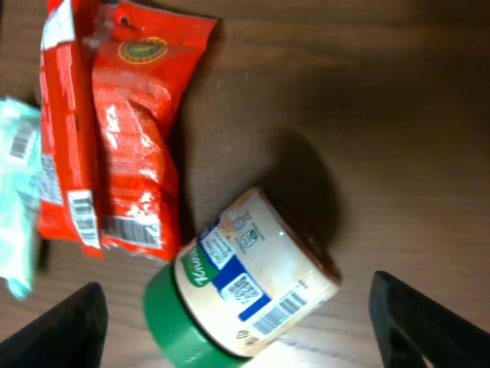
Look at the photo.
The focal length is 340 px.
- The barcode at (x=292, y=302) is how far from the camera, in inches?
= 5.7
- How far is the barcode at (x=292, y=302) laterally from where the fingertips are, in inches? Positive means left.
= -1.1
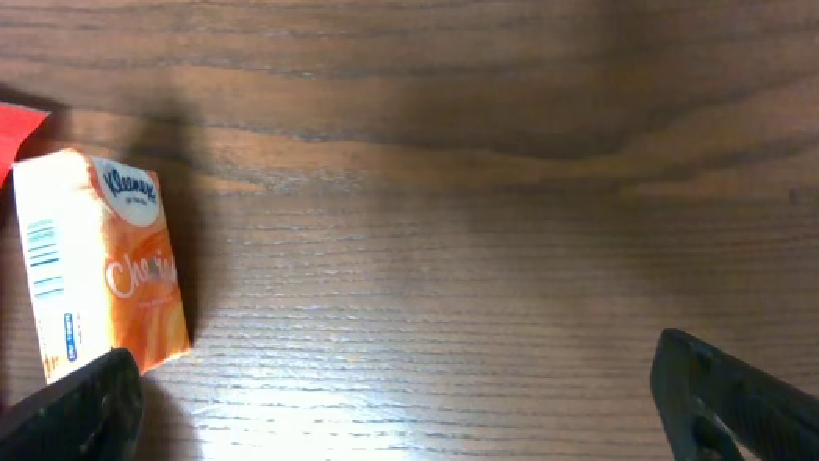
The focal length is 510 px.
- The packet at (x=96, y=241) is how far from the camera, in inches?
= 6.1
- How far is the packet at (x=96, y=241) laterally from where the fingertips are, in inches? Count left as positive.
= 3.5
